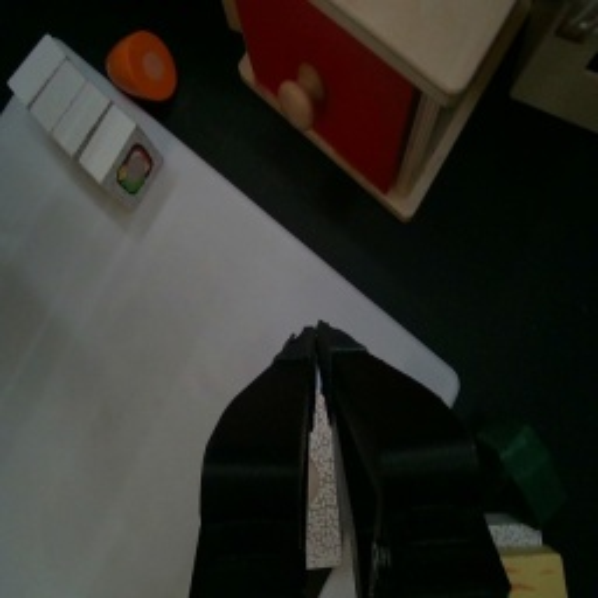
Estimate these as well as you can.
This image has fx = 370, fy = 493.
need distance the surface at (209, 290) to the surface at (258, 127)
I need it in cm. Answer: 9.8
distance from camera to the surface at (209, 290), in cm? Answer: 25.2
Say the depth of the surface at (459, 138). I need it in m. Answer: 0.249
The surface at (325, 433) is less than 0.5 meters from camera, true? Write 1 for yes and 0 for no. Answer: 1
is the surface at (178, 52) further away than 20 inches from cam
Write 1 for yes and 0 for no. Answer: 0
